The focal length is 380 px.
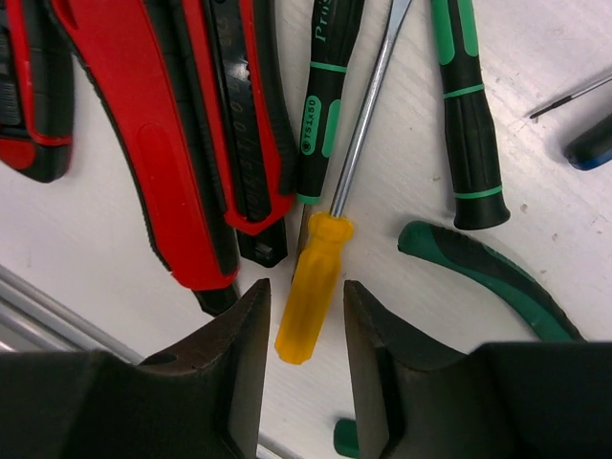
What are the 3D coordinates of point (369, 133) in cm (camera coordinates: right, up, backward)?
(2.2, 3.7, -14.1)

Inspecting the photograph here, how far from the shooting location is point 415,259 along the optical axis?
157 millimetres

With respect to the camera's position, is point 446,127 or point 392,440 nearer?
point 392,440

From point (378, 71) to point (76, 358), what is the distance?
0.418 ft

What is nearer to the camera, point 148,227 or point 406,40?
point 406,40

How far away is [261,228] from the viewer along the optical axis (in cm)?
14.5

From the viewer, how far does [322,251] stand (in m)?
0.149

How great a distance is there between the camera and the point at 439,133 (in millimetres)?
138

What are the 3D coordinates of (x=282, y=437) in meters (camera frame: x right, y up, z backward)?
(-0.015, -0.111, -0.202)

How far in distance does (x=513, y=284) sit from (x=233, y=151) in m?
0.116

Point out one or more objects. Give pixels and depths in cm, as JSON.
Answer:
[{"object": "yellow-handled screwdriver", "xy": [314, 287], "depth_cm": 15.2}]

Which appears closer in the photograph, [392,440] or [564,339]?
[392,440]

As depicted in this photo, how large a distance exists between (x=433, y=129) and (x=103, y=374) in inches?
5.18

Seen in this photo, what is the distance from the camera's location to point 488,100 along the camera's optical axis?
0.436 feet

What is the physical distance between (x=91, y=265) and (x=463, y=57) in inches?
7.11

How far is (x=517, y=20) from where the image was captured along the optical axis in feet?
0.405

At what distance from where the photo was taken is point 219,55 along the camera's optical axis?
12.6cm

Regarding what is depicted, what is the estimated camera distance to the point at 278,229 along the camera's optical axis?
0.487 ft
